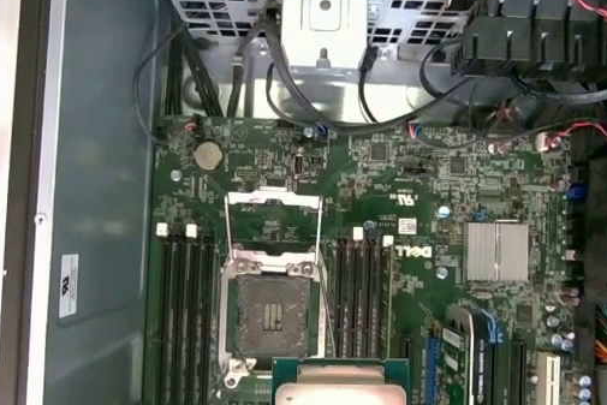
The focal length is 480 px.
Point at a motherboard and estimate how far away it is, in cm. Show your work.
Position in the image: (305, 243)
Edge pixels: (147, 285), (579, 303)
Size in the image = √((579 − 147)² + (303 − 285)²) = 432 px
True size ≈ 30.7 cm
Distance from the camera = focal length × true size ÷ size in the image = 480 × 30.7 ÷ 432 = 34.1 cm
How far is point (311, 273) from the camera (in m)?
0.34
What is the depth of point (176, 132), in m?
0.35
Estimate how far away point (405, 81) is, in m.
0.36
